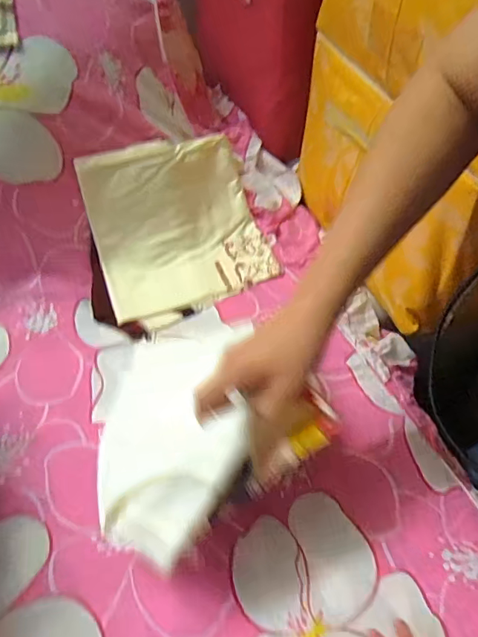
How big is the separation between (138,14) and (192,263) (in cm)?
36.3

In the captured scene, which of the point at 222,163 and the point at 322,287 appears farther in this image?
the point at 222,163

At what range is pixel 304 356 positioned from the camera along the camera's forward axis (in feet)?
1.26

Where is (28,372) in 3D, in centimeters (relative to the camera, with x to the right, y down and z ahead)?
(-27.9, 7.2, 60.9)

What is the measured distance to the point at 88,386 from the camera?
59.3 centimetres

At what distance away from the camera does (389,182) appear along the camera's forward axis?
370 millimetres

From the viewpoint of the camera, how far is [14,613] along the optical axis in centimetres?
44.6

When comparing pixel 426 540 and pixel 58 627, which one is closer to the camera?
pixel 58 627

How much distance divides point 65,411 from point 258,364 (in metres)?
0.31

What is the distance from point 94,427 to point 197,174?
0.40 m

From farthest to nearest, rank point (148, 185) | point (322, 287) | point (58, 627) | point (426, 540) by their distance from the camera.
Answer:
1. point (148, 185)
2. point (426, 540)
3. point (58, 627)
4. point (322, 287)

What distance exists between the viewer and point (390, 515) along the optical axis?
0.50m

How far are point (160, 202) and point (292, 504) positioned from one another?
1.509 feet

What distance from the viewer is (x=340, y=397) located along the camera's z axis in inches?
22.75

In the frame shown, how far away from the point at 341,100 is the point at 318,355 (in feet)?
1.41

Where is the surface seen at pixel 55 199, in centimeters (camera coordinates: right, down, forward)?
(-25.1, -16.4, 63.3)

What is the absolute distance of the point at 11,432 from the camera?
1.840ft

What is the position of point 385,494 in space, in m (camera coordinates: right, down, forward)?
(0.165, 0.197, 0.518)

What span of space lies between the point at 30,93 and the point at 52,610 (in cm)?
57.2

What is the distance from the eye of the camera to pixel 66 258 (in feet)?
2.19

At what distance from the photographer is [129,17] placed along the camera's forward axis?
650mm

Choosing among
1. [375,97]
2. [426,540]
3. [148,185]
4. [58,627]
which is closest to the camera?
[58,627]

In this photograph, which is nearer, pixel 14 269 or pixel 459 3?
pixel 459 3
